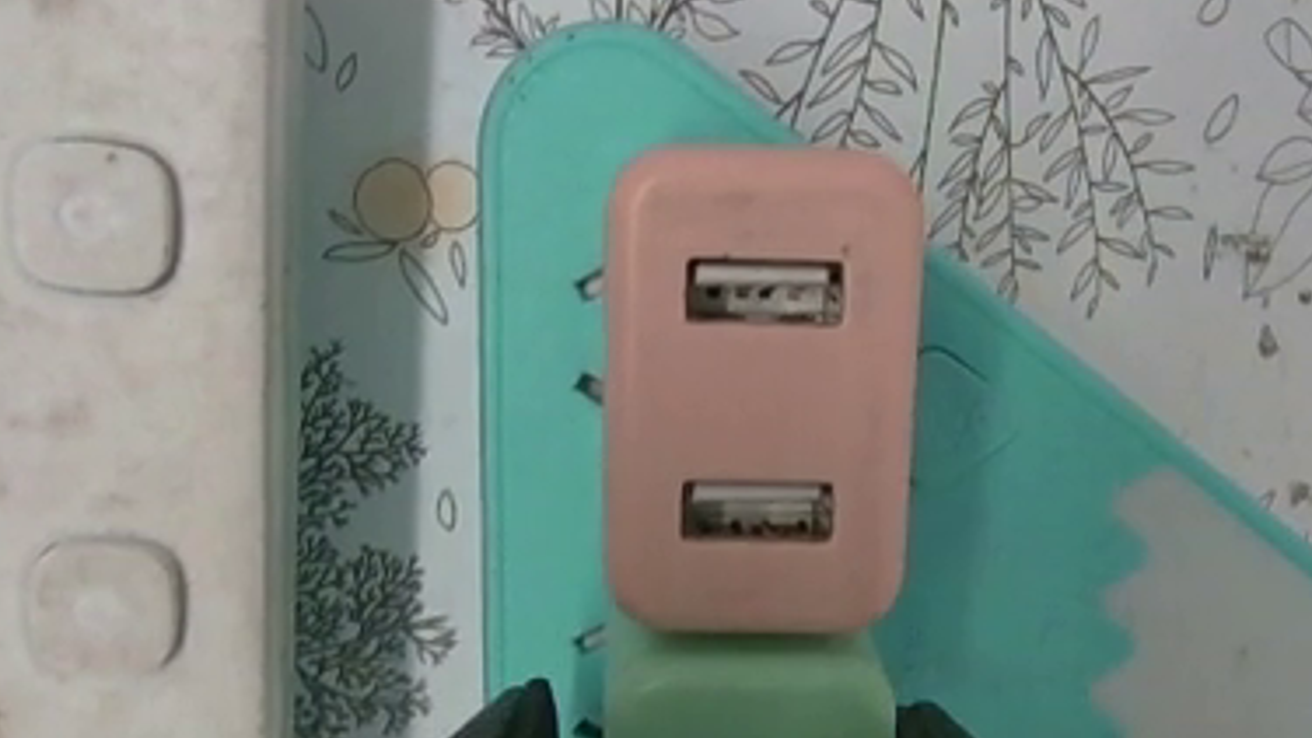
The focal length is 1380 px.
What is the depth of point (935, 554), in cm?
16.1
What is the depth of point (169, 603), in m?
0.15
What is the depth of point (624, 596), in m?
0.12
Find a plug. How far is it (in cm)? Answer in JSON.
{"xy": [764, 267], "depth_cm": 10.9}
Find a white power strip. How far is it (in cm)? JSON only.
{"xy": [22, 687], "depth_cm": 15.1}
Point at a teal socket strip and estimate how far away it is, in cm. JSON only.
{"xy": [1166, 662], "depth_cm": 16.8}
